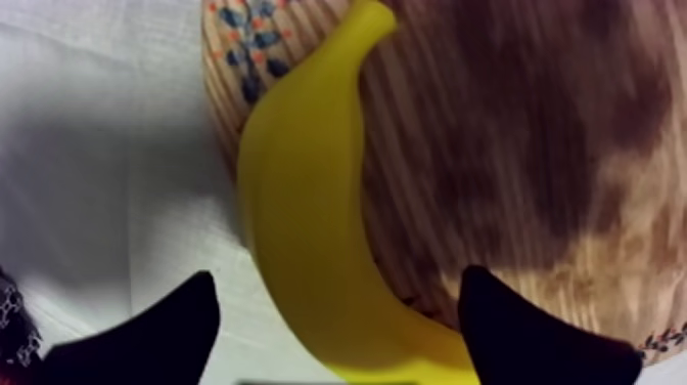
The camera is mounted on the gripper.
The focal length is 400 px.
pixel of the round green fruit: not in this picture
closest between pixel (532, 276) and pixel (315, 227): pixel (315, 227)
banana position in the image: (306, 225)
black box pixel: not in the image
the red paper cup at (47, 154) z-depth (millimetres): not visible
